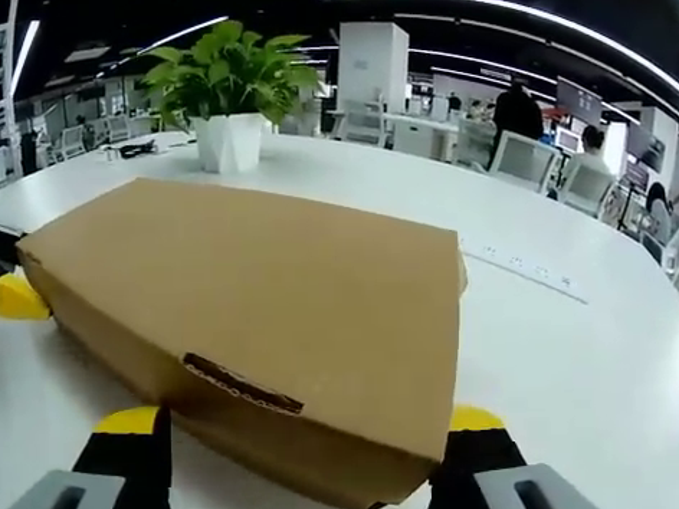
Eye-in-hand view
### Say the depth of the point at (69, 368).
0.15 m

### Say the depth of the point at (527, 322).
0.26 m

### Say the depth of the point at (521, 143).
1.61 m

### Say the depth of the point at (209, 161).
0.60 m

